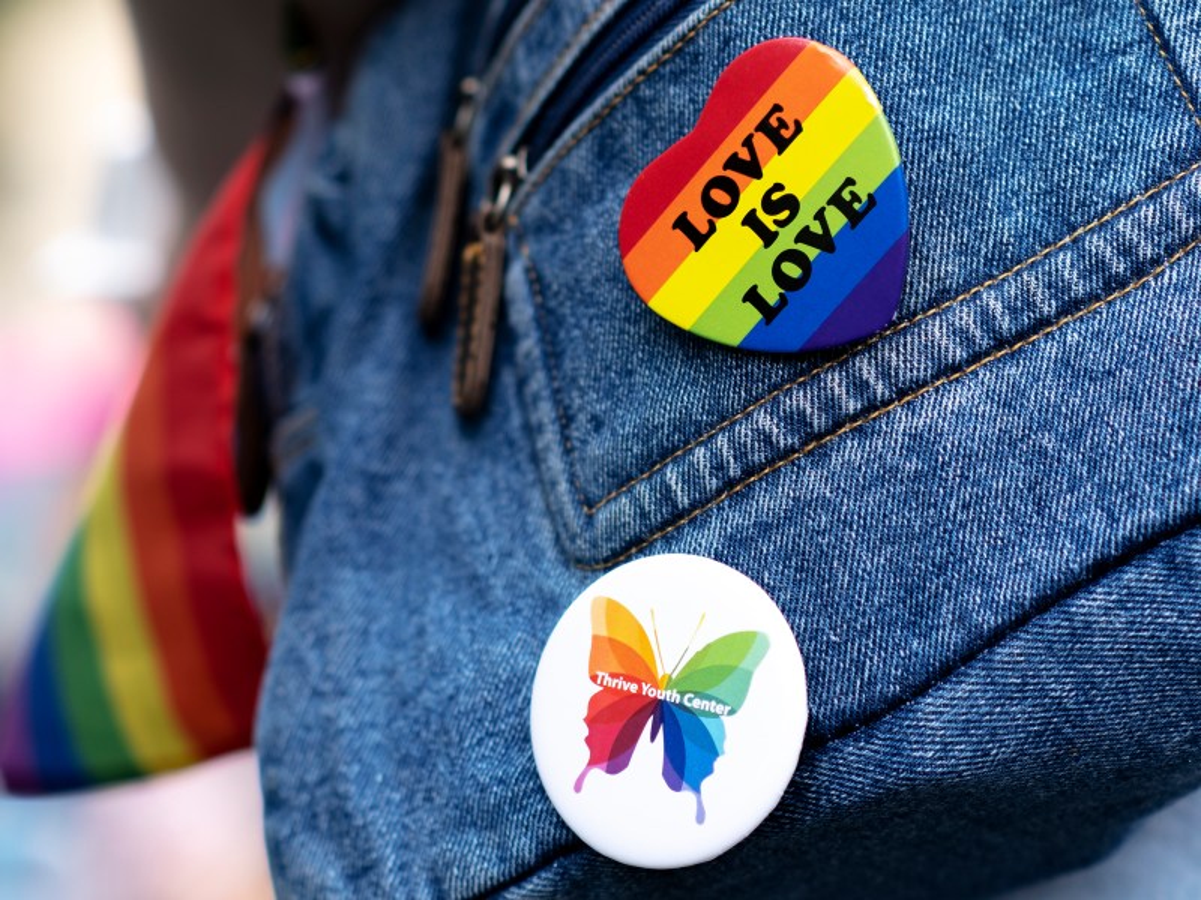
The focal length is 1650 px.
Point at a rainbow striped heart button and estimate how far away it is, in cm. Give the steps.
Location: (775, 209)
Opposite edges: (718, 341), (838, 53)
Size in the image = √((838 − 718)² + (341 − 53)²) = 312 px
True size ≈ 5.6 cm
Depth = focal length × true size / size in the image = 1650 × 5.6 / 312 = 29.6 cm
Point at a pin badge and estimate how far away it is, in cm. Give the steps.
Location: (668, 710)
Opposite edges: (638, 863), (698, 557)
Size in the image = √((698 − 638)² + (863 − 557)²) = 312 px
True size ≈ 5.7 cm
Depth = focal length × true size / size in the image = 1650 × 5.7 / 312 = 30.1 cm
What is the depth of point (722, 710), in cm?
29.7
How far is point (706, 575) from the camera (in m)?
0.301
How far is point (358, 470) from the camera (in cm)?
38.4
